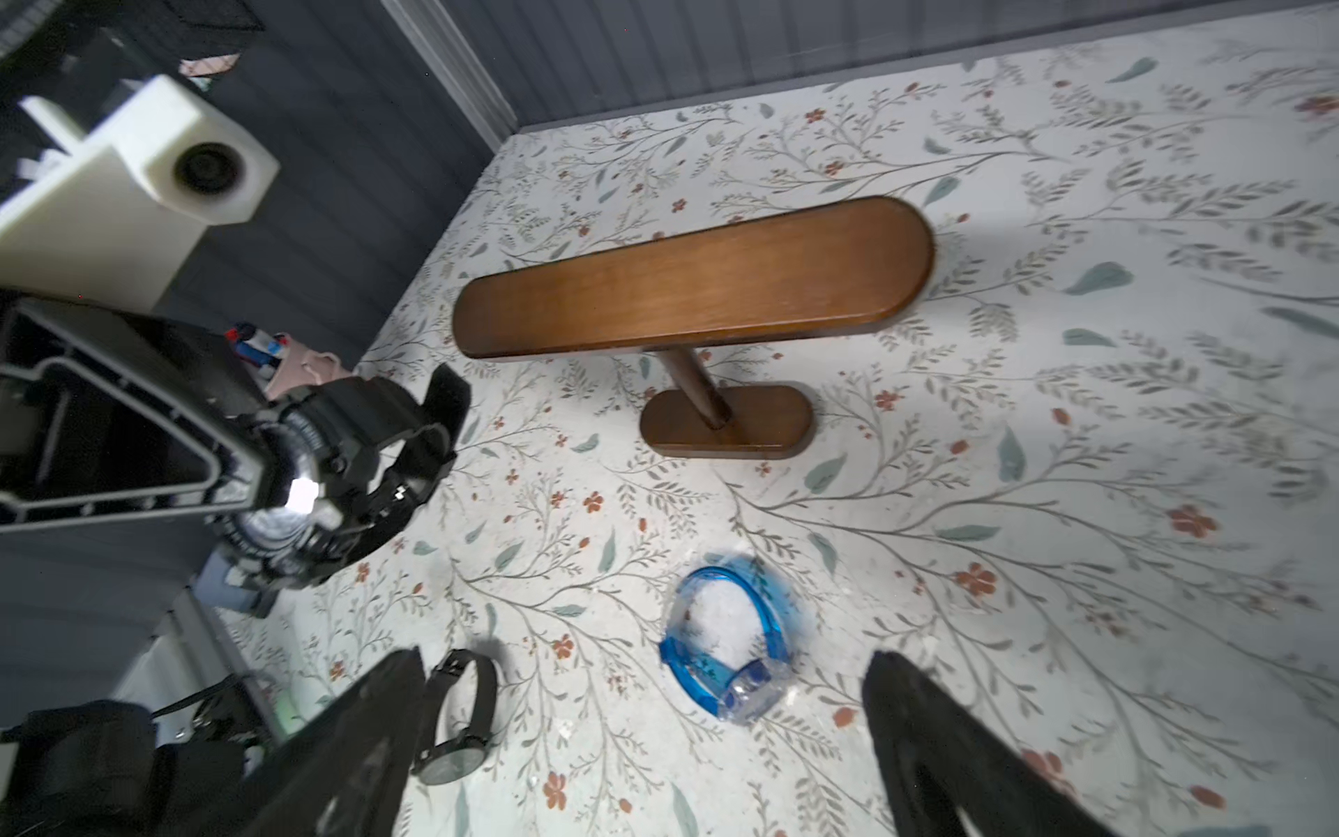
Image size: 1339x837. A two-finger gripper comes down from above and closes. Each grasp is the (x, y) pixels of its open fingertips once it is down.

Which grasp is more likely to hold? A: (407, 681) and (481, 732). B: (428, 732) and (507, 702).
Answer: B

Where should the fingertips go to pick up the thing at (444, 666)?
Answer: [[429, 734], [508, 677]]

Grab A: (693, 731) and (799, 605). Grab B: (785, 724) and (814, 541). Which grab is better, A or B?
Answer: A

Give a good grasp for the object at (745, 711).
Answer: [[708, 733], [745, 557]]

